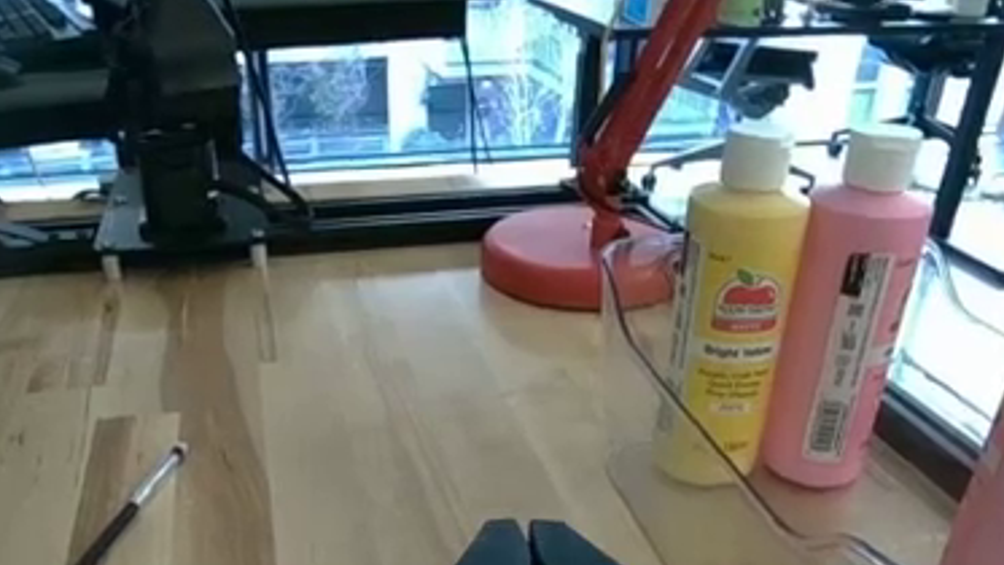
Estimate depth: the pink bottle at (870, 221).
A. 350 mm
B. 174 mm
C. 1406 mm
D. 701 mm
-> A. 350 mm
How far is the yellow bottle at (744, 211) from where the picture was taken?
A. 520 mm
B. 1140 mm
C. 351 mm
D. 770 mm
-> C. 351 mm
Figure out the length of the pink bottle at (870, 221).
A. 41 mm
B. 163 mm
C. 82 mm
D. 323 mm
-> B. 163 mm
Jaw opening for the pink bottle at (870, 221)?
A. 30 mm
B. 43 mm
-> B. 43 mm
